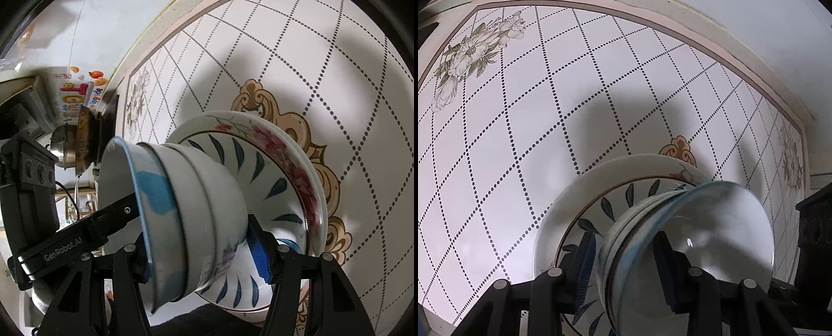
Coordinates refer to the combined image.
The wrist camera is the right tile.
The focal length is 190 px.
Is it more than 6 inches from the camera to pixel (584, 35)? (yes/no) Yes
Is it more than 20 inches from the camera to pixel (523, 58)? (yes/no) No
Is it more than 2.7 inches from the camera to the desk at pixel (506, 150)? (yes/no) Yes
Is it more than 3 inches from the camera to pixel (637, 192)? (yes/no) Yes
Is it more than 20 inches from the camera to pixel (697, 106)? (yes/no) No
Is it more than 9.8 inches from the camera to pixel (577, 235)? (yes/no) No
